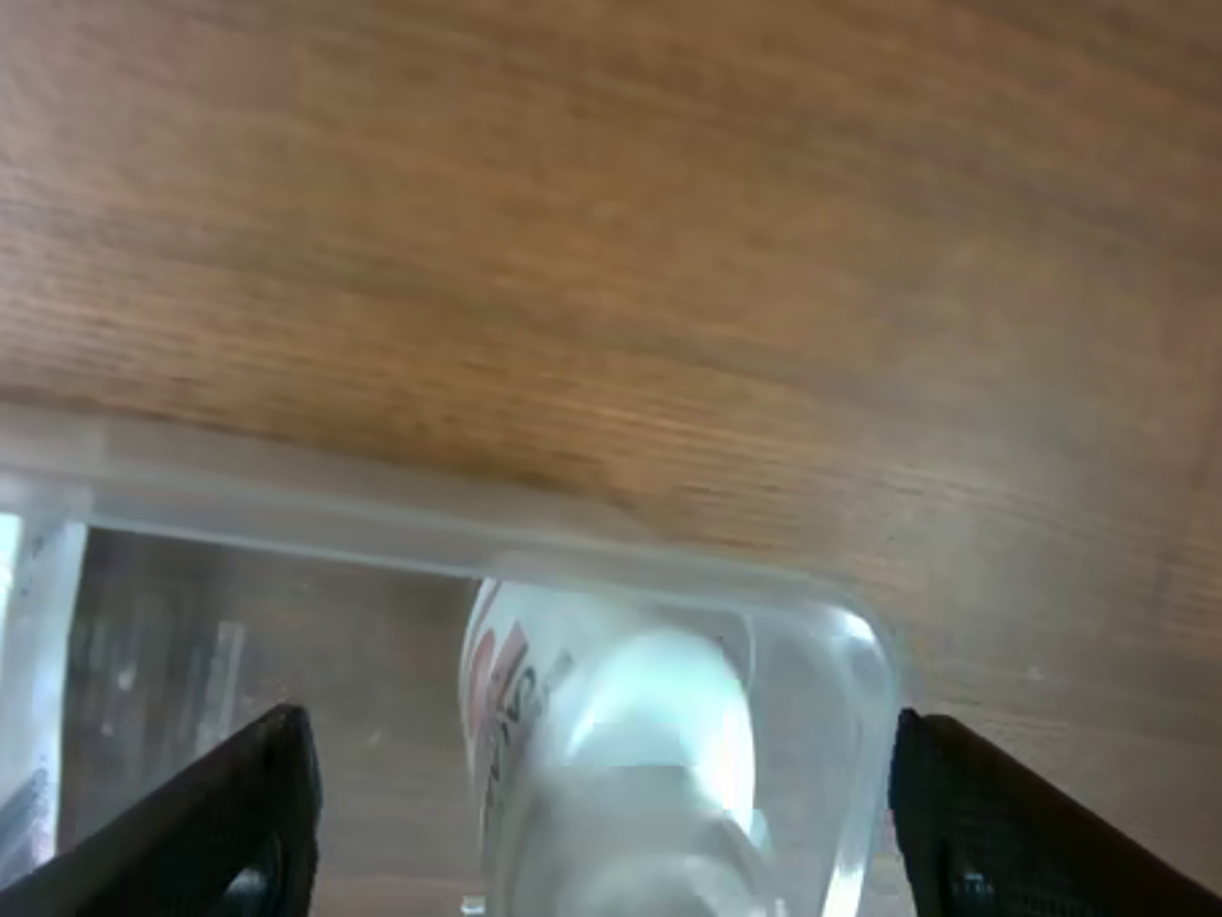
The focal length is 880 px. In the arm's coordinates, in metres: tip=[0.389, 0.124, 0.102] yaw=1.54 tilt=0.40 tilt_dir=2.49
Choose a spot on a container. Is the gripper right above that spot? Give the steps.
Container: pixel (287, 570)
Spot straight below the gripper: (515, 533)
Gap right in the picture ≈ -0.049 m
Gap up in the picture ≈ -0.007 m
Picture right, in the arm's axes = (cos(yaw), sin(yaw)) = (cos(1.54), sin(1.54)) = (0.031, 1.000)
Picture up, in the arm's axes = (-sin(yaw), cos(yaw)) = (-1.000, 0.031)
Move = gap right * picture right + gap up * picture up = -0.049 * (0.031, 1.000) + (-0.007) * (-1.000, 0.031) = (0.005, -0.049) m
New position = tip + move = (0.389, 0.124) + (0.005, -0.049) = (0.394, 0.075) m
Length of the move = sqrt(0.005^2 + (-0.049)^2) = 0.049 m
Lined up (within 0.02 m)? 0.049 >= 0.02, so no
